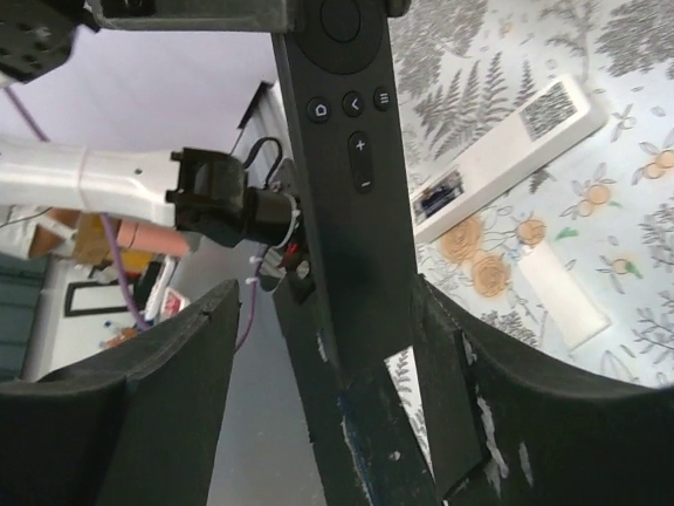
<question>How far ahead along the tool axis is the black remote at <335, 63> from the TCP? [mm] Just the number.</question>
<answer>43</answer>
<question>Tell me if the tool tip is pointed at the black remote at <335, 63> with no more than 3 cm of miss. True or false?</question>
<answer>false</answer>
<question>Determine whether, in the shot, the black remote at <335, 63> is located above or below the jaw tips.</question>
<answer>above</answer>
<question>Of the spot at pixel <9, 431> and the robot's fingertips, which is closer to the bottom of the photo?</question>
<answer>the spot at pixel <9, 431></answer>
